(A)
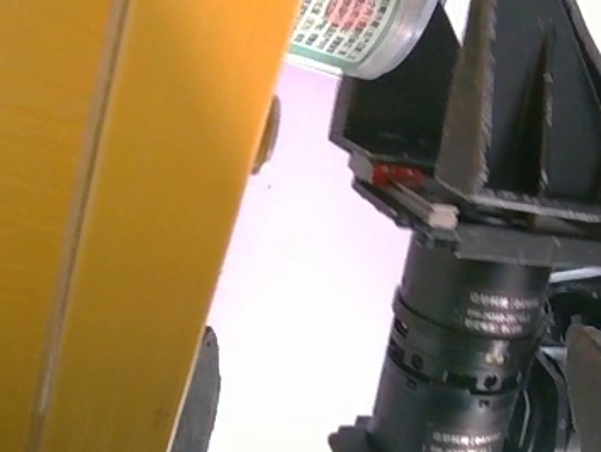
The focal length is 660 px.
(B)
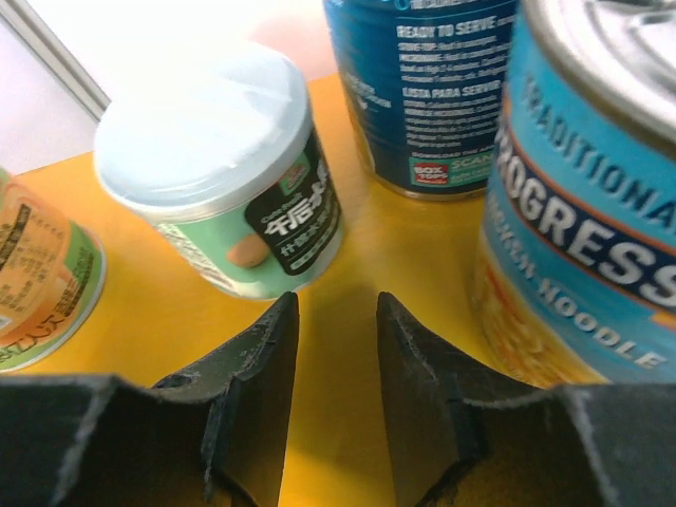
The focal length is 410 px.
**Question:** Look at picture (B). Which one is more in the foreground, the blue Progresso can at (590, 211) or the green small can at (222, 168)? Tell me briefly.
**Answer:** The blue Progresso can.

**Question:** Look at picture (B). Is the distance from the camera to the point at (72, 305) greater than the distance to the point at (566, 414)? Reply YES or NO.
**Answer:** YES.

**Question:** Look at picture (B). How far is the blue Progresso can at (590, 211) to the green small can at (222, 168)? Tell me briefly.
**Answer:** 0.085 metres or so.

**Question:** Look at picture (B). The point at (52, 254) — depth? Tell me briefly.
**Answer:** Roughly 0.163 metres from the viewpoint.

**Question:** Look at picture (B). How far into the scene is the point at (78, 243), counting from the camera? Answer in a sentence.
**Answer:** It's roughly 0.177 metres from the lens.

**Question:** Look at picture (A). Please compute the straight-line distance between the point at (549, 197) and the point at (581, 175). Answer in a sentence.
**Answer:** It's about 0.017 metres.

